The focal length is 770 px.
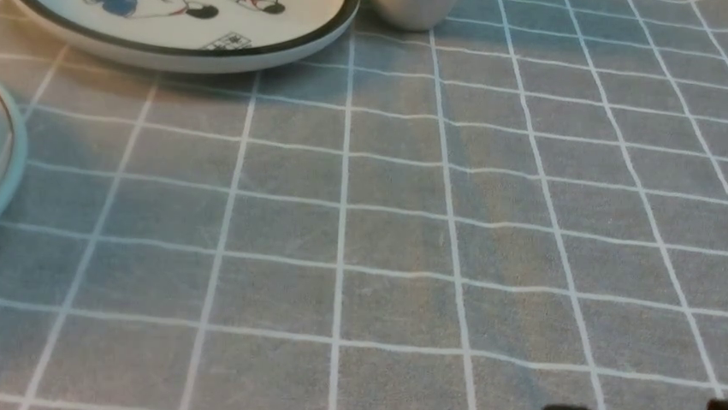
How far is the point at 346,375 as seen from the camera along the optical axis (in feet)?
0.88

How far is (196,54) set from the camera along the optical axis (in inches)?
14.72

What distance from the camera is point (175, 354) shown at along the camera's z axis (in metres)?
0.27

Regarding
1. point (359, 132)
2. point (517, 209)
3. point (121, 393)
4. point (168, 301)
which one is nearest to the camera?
point (121, 393)

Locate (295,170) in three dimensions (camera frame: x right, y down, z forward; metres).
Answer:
(-0.031, -0.015, 0.355)

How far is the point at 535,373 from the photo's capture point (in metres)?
0.28

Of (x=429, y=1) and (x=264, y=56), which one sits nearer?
(x=264, y=56)

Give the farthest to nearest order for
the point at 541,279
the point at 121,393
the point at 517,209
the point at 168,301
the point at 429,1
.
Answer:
the point at 429,1 → the point at 517,209 → the point at 541,279 → the point at 168,301 → the point at 121,393

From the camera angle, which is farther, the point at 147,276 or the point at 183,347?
the point at 147,276

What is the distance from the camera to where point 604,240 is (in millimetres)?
346

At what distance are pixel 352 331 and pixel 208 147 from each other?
0.405 ft

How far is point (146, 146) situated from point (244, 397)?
0.470 feet

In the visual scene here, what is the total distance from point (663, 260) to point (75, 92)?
0.925 ft

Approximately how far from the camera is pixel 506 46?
0.47 meters

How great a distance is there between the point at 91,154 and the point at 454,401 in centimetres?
19.2

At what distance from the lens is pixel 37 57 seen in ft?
1.29

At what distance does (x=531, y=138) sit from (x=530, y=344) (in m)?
0.14

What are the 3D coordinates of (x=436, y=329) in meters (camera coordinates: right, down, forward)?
(0.028, 0.047, 0.291)

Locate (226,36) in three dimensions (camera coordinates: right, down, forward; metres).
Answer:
(-0.074, -0.090, 0.426)

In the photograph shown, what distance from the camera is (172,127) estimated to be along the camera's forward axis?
36.6 cm

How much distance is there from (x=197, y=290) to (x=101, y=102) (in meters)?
0.13

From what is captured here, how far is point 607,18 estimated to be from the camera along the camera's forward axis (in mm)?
522

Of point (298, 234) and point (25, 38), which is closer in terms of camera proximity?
point (298, 234)
